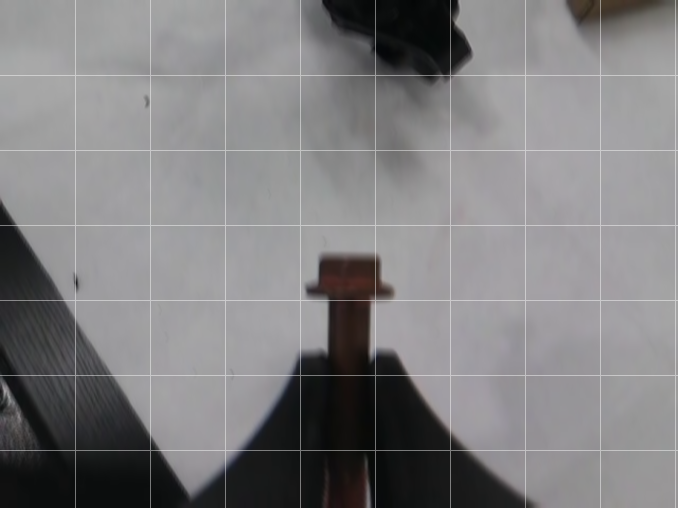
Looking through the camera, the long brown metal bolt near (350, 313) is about eleven centimetres away.
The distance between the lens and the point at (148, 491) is thirty-two centimetres.
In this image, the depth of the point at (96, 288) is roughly thirty-five centimetres.
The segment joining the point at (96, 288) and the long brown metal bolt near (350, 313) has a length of twenty-nine centimetres.
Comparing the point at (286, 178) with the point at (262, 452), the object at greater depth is the point at (286, 178).
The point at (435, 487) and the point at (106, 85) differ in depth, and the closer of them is the point at (435, 487).
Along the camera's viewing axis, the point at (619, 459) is thirty-four centimetres out.
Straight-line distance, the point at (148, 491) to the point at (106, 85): twenty-seven centimetres.
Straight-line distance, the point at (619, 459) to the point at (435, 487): thirty-three centimetres.
